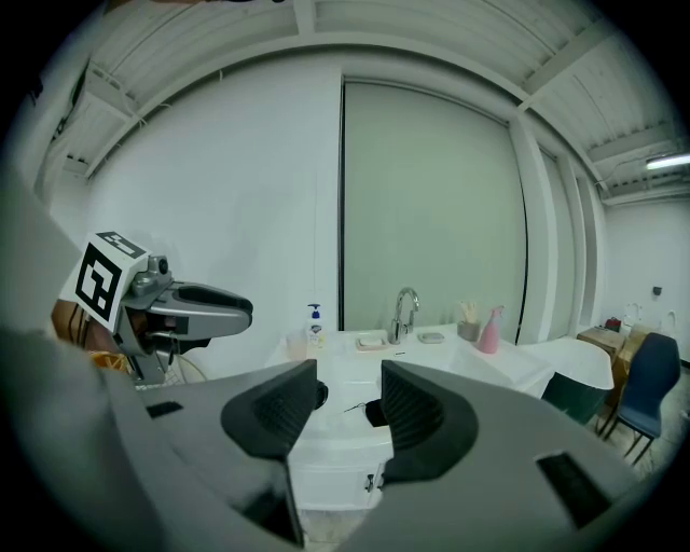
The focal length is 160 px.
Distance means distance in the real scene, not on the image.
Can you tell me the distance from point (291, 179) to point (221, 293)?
0.69 metres

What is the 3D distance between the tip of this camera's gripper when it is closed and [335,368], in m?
0.51

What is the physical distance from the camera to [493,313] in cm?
54.7

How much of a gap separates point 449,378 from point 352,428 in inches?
19.42

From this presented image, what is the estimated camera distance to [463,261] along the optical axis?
87.1 centimetres

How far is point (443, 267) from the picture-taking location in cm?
86.4

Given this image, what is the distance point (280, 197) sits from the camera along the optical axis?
666 mm

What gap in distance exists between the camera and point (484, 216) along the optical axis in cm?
86.8

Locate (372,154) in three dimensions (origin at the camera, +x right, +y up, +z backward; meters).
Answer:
(0.149, 0.729, -0.803)

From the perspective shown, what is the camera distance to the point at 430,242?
850 mm

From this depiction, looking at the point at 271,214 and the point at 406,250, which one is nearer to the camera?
the point at 271,214

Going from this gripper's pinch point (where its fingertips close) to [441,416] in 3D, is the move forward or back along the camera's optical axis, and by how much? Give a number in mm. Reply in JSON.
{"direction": "back", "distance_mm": 57}

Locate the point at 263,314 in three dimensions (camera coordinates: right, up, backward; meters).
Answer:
(-0.386, -0.157, -0.703)

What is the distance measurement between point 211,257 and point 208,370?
0.66 meters

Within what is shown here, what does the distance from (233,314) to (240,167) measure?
892mm

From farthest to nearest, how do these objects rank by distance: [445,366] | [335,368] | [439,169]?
[439,169], [445,366], [335,368]

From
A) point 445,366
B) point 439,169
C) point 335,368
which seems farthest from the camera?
point 439,169

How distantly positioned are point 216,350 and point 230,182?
889mm

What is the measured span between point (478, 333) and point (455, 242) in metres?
0.54

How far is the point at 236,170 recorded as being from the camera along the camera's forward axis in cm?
64.3

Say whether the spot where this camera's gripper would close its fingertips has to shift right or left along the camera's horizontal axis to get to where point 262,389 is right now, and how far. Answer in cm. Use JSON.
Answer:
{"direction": "left", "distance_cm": 3.0}

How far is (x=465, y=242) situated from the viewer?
2.842 ft

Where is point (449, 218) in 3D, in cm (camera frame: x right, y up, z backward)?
(61.2, 37.3, -85.0)

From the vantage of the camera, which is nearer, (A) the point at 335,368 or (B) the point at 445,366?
(A) the point at 335,368

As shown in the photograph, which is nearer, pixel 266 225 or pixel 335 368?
pixel 335 368

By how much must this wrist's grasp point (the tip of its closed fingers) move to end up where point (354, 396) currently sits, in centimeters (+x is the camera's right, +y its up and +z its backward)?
(3.3, -36.5, -41.1)

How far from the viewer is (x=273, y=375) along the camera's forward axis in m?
0.08
